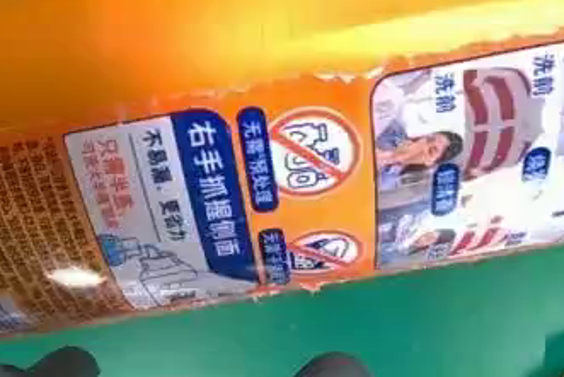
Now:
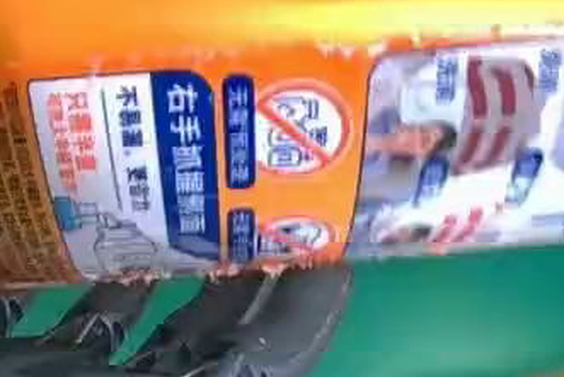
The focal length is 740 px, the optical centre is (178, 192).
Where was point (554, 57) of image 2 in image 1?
moved
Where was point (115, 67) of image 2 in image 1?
moved
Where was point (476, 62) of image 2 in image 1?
moved
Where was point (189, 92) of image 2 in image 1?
moved
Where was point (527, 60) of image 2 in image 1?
moved
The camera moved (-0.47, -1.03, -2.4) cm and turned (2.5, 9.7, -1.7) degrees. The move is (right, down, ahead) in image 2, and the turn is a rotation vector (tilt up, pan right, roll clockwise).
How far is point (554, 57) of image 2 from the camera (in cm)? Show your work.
In image 1: it moved, so can't triangulate
Estimated depth ≈ 8.7 cm
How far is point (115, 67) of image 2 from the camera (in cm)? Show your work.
In image 1: it moved, so can't triangulate
Estimated depth ≈ 8.6 cm
